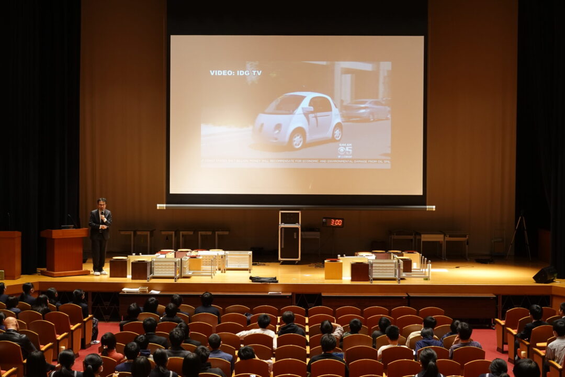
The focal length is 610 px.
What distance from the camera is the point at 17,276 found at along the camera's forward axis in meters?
10.8

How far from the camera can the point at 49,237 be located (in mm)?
10859

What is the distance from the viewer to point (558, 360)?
636 centimetres

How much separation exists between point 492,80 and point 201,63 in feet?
22.1

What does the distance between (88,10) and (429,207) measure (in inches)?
355

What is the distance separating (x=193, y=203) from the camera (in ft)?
42.7

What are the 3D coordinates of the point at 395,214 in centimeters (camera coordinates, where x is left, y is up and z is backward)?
(-266, -62, -1442)

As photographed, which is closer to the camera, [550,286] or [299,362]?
[299,362]

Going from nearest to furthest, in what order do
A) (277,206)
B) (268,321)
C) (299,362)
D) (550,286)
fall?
(299,362) < (268,321) < (550,286) < (277,206)

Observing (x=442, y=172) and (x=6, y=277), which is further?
(x=442, y=172)

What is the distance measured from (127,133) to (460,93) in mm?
7873

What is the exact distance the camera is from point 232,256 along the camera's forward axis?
468 inches

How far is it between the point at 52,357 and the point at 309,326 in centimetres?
318

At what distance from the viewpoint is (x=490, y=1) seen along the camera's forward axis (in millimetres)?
14227

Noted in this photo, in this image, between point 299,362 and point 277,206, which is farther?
point 277,206

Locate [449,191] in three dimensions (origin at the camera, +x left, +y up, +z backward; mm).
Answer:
(-3931, -80, -14445)

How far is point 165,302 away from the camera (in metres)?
10.1

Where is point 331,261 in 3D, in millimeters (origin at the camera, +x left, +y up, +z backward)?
(-866, -1283, -10844)

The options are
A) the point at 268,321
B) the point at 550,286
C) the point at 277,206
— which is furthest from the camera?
the point at 277,206

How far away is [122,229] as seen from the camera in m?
14.2

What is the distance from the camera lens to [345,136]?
1290cm

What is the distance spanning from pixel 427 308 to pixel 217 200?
225 inches

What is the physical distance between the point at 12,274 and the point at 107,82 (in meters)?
5.45
